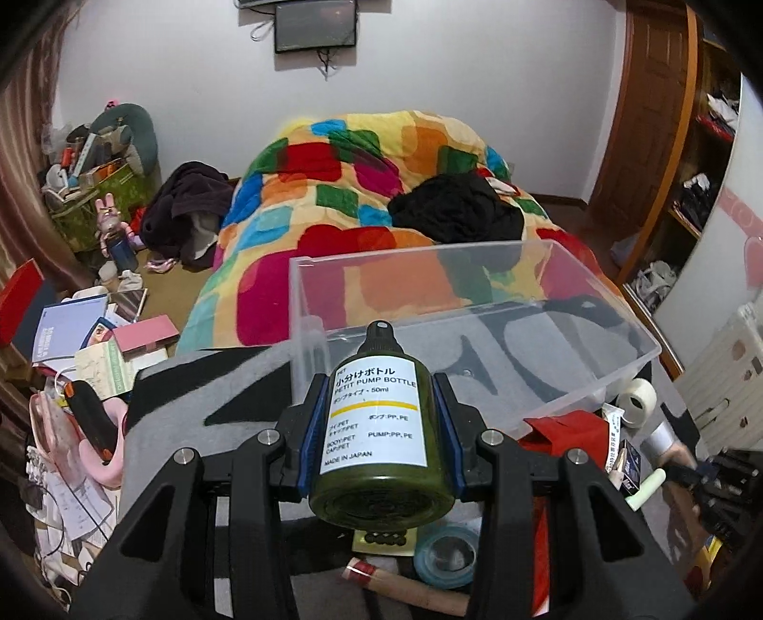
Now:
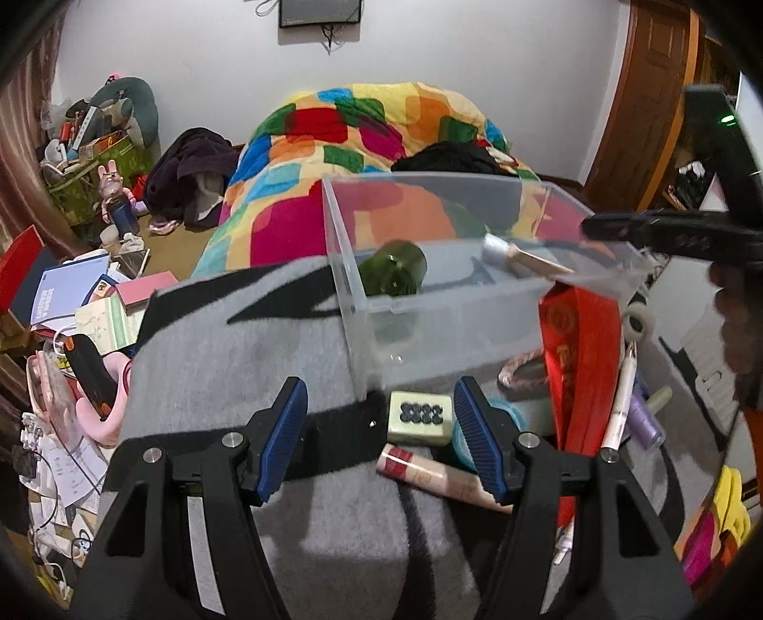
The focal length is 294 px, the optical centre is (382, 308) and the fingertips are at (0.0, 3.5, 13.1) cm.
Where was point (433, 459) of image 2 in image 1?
[396, 573]
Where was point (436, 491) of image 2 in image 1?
[398, 599]
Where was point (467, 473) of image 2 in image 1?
[428, 586]
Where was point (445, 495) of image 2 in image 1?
[407, 602]
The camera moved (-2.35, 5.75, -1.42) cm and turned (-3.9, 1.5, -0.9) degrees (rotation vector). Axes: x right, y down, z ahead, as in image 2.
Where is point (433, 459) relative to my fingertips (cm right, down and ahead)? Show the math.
Same point in image 1: (396, 573)
Lens distortion: too large to triangulate
Depth ≈ 14.1 cm
Right of the camera ≈ 2.7 cm
Down from the camera ≈ 8.1 cm
From the fingertips = (right, down, depth) − fingertips = (2.7, 8.1, 14.1) − (0.0, 3.5, 13.1) = (2.7, 4.6, 1.0) cm
Is that point where the fingertips would close? no
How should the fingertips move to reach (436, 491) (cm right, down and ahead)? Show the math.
Same point in image 1: (398, 599)
Lens distortion: too large to triangulate
Depth ≈ 12.2 cm
Right of the camera ≈ 2.7 cm
Down from the camera ≈ 9.0 cm
From the fingertips = (right, down, depth) − fingertips = (2.7, 9.0, 12.2) − (0.0, 3.5, 13.1) = (2.7, 5.5, -0.9) cm
Is that point where the fingertips would close? no
